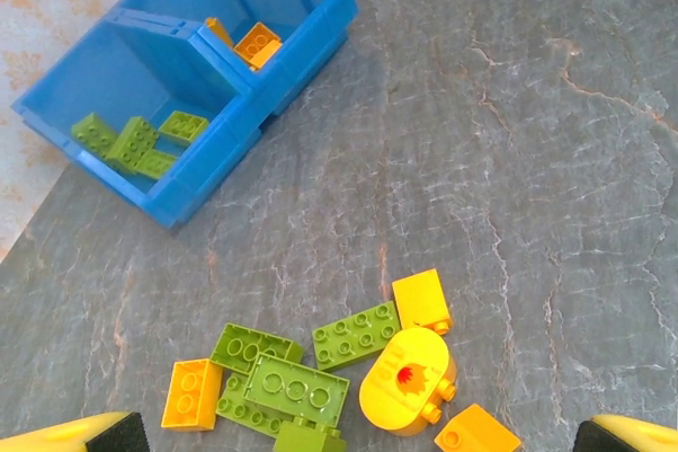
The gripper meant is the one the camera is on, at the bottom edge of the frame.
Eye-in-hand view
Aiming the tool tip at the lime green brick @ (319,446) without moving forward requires 2cm left and 13cm down.
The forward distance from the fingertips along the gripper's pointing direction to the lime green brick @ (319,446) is 12cm.
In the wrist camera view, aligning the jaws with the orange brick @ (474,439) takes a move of 6cm right and 11cm down.
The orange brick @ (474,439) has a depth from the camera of 23cm.
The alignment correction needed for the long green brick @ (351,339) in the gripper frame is 1cm left and 10cm down.
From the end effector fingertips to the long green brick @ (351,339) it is 21cm.
